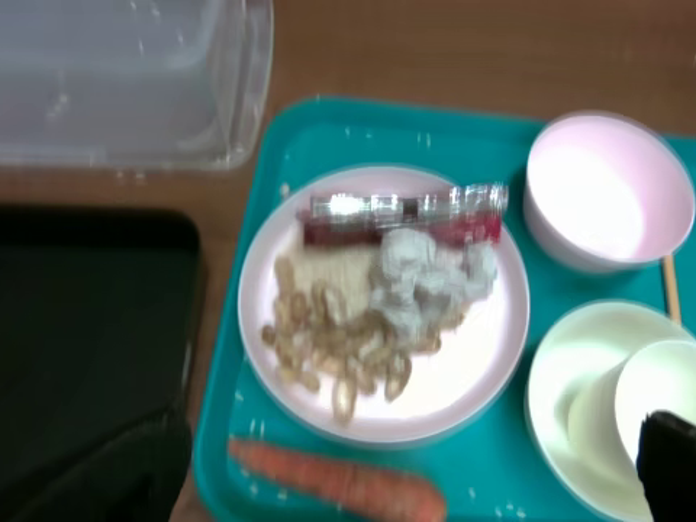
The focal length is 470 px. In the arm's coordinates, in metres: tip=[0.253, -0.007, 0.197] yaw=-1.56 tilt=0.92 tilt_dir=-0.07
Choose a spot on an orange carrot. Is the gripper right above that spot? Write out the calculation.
Orange carrot: at (387, 495)
Spot straight below the gripper: (377, 469)
Error right in the image ≈ 0.006 m
Error up in the image ≈ -0.013 m
Image right, in the arm's axes = (cos(yaw), sin(yaw)) = (cos(-1.56), sin(-1.56)) = (0.011, -1.000)
Image up, in the arm's axes = (-sin(yaw), cos(yaw)) = (1.000, 0.011)
Move = error right · image right + error up · image up = 0.006 · (0.011, -1.000) + (-0.013) · (1.000, 0.011) = (-0.013, -0.006) m
New position = tip + move = (0.253, -0.007) + (-0.013, -0.006) = (0.240, -0.013) m
Distance to move = √((-0.013)² + (-0.006)²) = 0.014 m
Lined up (within 0.02 m)? 0.014 < 0.02, so yes
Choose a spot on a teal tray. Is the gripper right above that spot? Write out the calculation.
Teal tray: at (332, 135)
Spot straight below the gripper: (377, 469)
Error right in the image ≈ -0.046 m
Error up in the image ≈ 0.241 m
Image right, in the arm's axes = (cos(yaw), sin(yaw)) = (cos(-1.56), sin(-1.56)) = (0.011, -1.000)
Image up, in the arm's axes = (-sin(yaw), cos(yaw)) = (1.000, 0.011)
Move = error right · image right + error up · image up = -0.046 · (0.011, -1.000) + 0.241 · (1.000, 0.011) = (0.240, 0.049) m
New position = tip + move = (0.253, -0.007) + (0.240, 0.049) = (0.493, 0.042) m
Distance to move = √(0.240² + 0.049²) = 0.245 m
Lined up (within 0.02 m)? 0.245 ≥ 0.02, so no
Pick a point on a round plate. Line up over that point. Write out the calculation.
Round plate: at (461, 376)
Spot straight below the gripper: (377, 469)
Error right in the image ≈ 0.052 m
Error up in the image ≈ 0.055 m
Image right, in the arm's axes = (cos(yaw), sin(yaw)) = (cos(-1.56), sin(-1.56)) = (0.011, -1.000)
Image up, in the arm's axes = (-sin(yaw), cos(yaw)) = (1.000, 0.011)
Move = error right · image right + error up · image up = 0.052 · (0.011, -1.000) + 0.055 · (1.000, 0.011) = (0.056, -0.051) m
New position = tip + move = (0.253, -0.007) + (0.056, -0.051) = (0.309, -0.058) m
Distance to move = √(0.056² + (-0.051)²) = 0.076 m
Lined up before the move (within 0.02 m)? 0.076 ≥ 0.02, so no
